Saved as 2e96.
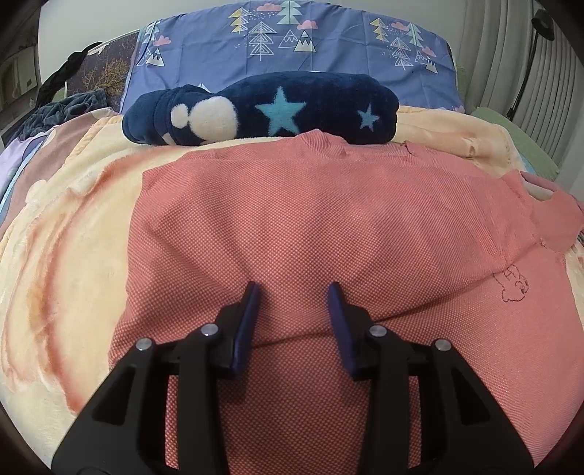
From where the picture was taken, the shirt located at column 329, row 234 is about 11.8 cm away.
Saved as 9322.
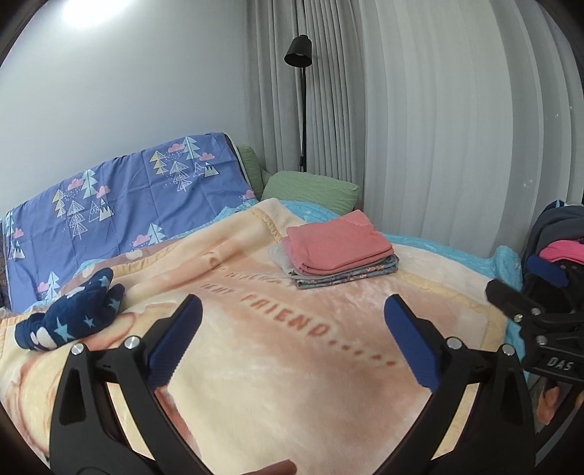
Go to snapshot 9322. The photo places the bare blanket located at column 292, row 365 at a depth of 23.9 cm.
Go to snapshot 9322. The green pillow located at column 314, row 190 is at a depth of 97.7 cm.
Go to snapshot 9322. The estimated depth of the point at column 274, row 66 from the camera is 109.3 cm.
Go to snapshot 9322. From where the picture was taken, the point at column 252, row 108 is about 143.2 cm away.
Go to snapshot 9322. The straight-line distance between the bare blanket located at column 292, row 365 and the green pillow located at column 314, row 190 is 82.2 cm.
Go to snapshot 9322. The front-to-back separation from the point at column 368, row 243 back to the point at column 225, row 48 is 74.8 cm.
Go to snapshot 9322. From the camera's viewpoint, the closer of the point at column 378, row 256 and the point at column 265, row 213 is the point at column 378, row 256.
